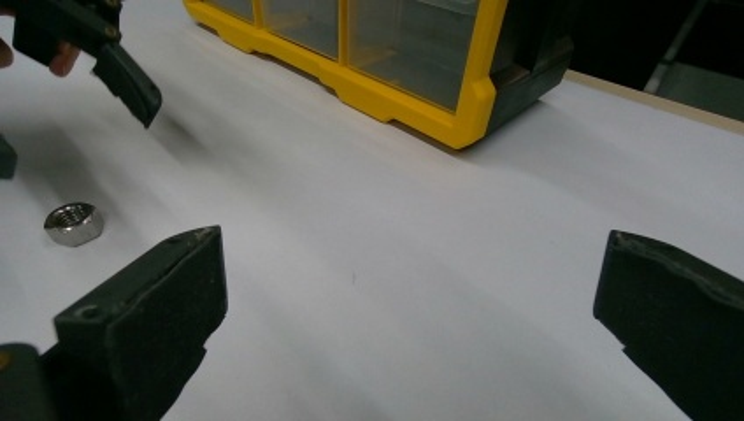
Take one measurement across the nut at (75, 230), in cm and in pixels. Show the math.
Actual size: about 2.4 cm
Opposite edges: (65, 204), (82, 245)
Size in pixels = sqrt((82 - 65)^2 + (245 - 204)^2) = 44 px
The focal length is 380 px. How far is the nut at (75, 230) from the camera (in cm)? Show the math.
Distance = focal length * actual size / size in pixels = 380 * 2.4 / 44 = 20.7 cm
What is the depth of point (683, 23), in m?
0.921
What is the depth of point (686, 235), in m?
0.223
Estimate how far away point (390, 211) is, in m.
0.227
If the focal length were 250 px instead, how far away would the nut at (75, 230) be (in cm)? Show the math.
Distance = focal length * actual size / size in pixels = 250 * 2.4 / 44 = 13.6 cm
